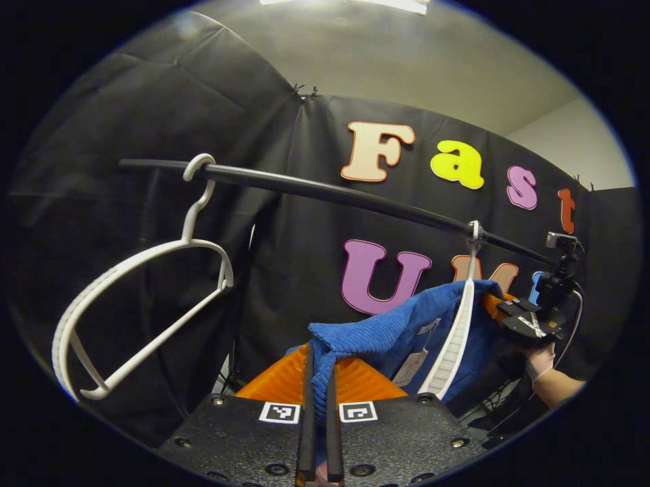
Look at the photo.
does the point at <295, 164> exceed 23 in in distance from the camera yes
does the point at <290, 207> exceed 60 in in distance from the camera no
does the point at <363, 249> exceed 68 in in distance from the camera no
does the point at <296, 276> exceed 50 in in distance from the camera no
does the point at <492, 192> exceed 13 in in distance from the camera yes
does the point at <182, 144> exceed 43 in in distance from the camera no
